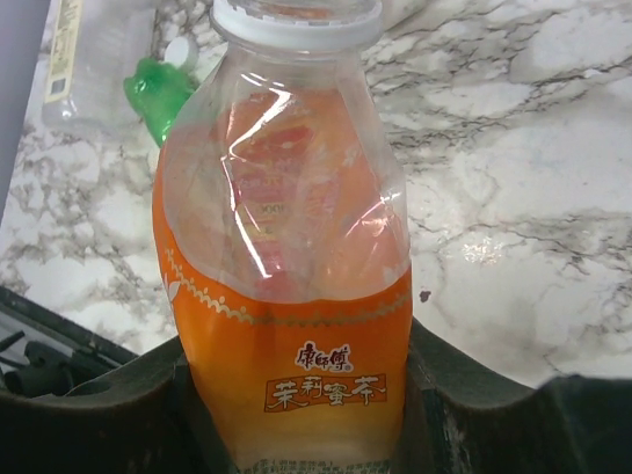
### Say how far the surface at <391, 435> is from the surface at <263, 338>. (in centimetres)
4.1 centimetres

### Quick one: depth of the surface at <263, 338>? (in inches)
3.4 inches

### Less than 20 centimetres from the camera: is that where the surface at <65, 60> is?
No

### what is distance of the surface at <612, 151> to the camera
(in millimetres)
282 millimetres

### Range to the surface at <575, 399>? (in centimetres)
3.4 centimetres

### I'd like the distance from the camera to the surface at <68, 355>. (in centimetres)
55.8 centimetres

